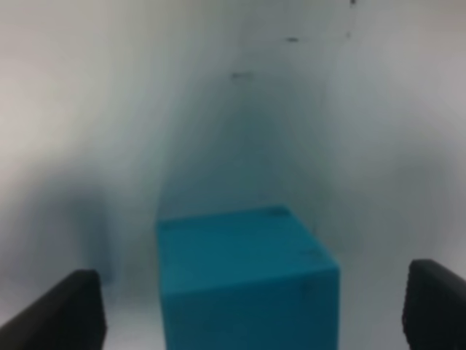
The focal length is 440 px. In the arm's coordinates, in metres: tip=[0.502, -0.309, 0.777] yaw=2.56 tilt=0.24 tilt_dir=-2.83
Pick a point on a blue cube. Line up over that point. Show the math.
Blue cube: pixel (250, 282)
Going straight down, the gripper lands at: (243, 285)
Error right in the picture: about -0.003 m
Error up in the picture: about 0.012 m
Picture right, in the arm's axes = (cos(yaw), sin(yaw)) = (cos(2.56), sin(2.56)) = (-0.836, 0.549)
Picture up, in the arm's axes = (-sin(yaw), cos(yaw)) = (-0.549, -0.836)
Move = error right * picture right + error up * picture up = -0.003 * (-0.836, 0.549) + 0.012 * (-0.549, -0.836) = (-0.004, -0.012) m
New position = tip + move = (0.502, -0.309) + (-0.004, -0.012) = (0.498, -0.321) m
Length of the move = sqrt((-0.004)^2 + (-0.012)^2) = 0.013 m
Lined up already (within 0.02 m)? 0.013 < 0.02, so yes
